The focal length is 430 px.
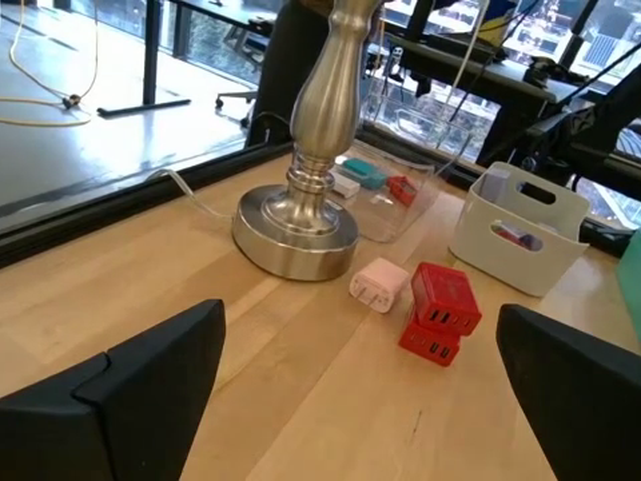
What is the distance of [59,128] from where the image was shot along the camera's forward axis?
2.46 metres

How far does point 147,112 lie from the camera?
2997 millimetres

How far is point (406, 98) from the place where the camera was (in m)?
1.24

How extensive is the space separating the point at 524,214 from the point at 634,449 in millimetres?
630

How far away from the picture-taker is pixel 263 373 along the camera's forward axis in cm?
30.9

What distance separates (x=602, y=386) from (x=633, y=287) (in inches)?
23.45

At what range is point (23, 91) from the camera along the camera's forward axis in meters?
2.74

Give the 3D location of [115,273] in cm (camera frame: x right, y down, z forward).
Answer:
(-16.8, 2.7, 35.2)

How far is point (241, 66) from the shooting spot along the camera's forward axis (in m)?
3.53

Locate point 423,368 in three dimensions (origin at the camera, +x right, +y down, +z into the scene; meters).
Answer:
(0.085, 0.105, 0.356)

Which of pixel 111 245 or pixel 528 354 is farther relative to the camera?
pixel 111 245

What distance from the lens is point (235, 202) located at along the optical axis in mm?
502

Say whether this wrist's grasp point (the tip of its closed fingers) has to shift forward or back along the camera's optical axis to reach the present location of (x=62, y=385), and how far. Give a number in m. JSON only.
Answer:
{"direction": "back", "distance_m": 0.047}

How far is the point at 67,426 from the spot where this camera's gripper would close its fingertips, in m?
0.07

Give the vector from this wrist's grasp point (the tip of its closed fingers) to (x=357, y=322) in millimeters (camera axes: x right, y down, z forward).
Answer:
(23, 52, 273)

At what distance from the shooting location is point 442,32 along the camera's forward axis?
1234 millimetres

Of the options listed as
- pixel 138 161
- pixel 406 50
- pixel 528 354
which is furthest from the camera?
pixel 138 161

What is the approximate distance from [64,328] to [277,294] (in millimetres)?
165

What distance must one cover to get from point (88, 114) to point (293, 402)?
2971mm

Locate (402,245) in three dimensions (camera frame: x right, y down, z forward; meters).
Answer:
(0.099, 0.006, 0.523)

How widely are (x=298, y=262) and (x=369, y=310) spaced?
7.9cm

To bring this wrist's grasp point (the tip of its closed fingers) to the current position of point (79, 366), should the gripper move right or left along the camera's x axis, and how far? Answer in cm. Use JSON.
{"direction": "left", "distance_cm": 4.9}

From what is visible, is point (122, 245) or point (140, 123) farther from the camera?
point (140, 123)

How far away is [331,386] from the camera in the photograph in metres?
0.32

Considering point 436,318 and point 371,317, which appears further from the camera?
point 371,317

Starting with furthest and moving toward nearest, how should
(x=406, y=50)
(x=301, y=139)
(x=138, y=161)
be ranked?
(x=138, y=161), (x=406, y=50), (x=301, y=139)

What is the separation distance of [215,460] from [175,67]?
3946 millimetres
